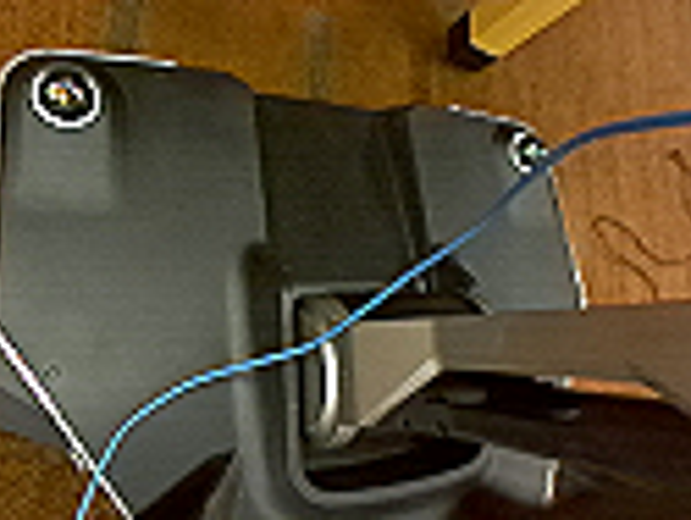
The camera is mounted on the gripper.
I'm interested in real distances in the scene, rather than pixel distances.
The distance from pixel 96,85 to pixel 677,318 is 45 centimeters.
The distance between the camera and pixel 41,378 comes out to 36 centimeters.
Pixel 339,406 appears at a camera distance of 37 centimeters.
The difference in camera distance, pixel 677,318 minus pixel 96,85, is -24 centimeters.
